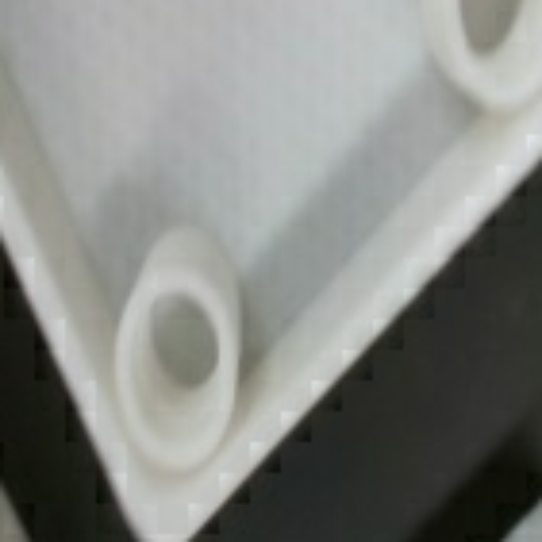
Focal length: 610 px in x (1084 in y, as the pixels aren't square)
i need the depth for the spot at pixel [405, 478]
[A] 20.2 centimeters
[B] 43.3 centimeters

A

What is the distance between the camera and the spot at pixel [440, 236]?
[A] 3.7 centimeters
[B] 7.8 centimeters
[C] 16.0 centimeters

C

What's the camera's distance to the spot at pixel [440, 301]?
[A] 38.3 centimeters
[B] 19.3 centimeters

B

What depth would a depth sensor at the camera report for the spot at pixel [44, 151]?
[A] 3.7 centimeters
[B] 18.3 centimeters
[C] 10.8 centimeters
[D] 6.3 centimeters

B

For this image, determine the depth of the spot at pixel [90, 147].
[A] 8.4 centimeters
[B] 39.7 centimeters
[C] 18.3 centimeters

C

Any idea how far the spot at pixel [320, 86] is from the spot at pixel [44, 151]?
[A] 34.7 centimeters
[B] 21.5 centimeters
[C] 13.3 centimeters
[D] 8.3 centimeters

D

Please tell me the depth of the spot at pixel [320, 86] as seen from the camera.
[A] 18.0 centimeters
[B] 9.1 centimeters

A

